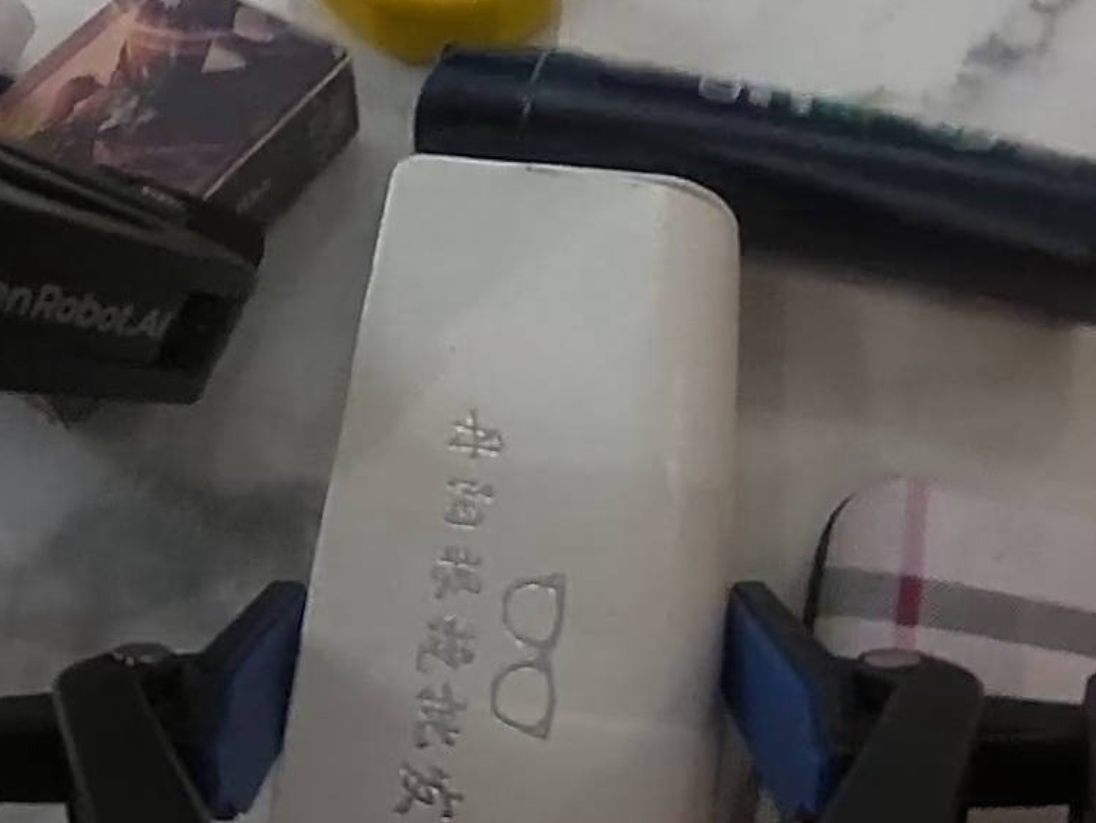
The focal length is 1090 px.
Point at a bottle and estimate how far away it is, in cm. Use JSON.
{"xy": [798, 203], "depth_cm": 17.6}
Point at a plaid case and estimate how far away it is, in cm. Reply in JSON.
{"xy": [986, 579], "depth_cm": 15.0}
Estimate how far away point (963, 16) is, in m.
0.239
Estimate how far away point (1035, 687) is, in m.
0.141
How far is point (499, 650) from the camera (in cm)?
13.1
